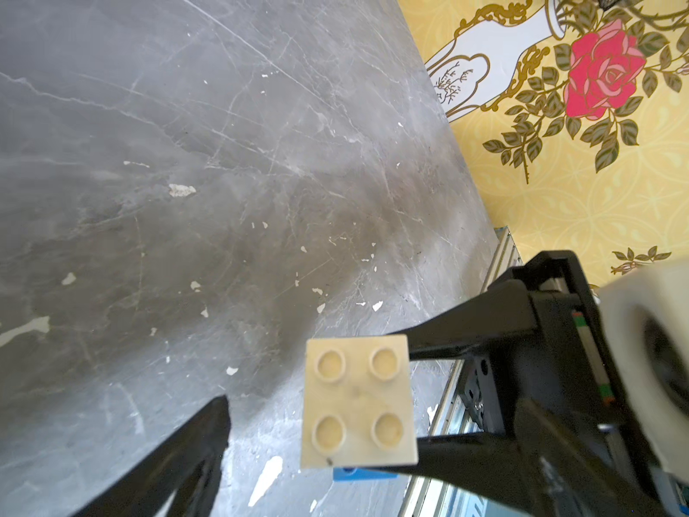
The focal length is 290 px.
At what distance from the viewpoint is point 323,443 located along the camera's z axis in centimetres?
8.0

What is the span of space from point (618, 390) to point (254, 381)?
0.617 feet

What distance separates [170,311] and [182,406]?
0.049 m

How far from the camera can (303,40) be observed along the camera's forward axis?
0.994 feet

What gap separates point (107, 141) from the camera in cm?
17.3

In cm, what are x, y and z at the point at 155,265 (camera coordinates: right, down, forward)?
(-10.7, 0.4, 17.5)

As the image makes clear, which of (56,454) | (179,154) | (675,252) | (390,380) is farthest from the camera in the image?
(675,252)

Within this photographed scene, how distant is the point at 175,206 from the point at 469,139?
0.586 m

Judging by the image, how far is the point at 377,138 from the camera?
0.355m

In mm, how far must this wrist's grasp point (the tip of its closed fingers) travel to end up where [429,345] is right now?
33

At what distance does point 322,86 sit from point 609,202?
1.856 ft

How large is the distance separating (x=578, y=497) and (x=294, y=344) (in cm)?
18.2

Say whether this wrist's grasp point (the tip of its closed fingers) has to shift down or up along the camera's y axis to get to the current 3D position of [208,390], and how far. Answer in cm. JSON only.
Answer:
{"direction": "down", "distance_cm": 2.5}

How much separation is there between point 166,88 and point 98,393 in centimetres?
17.4

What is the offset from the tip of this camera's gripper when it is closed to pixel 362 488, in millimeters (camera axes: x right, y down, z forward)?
(7, 123, 138)

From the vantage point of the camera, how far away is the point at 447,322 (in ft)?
0.372

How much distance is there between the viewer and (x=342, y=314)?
0.846 ft

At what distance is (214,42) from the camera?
0.233m

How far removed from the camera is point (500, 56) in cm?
49.9

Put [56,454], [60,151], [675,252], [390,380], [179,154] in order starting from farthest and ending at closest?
[675,252] → [179,154] → [60,151] → [56,454] → [390,380]

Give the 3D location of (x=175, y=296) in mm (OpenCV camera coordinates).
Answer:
(-98, 20, 179)

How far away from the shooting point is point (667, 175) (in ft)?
1.449

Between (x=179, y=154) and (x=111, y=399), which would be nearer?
(x=111, y=399)

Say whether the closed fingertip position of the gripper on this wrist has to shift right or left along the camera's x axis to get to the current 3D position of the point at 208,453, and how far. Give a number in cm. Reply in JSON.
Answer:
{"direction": "left", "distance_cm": 4.7}

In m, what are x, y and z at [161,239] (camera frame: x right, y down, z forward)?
(-0.107, -0.011, 0.180)

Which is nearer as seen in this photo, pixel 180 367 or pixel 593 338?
pixel 593 338

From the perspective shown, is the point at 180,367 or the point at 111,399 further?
the point at 180,367
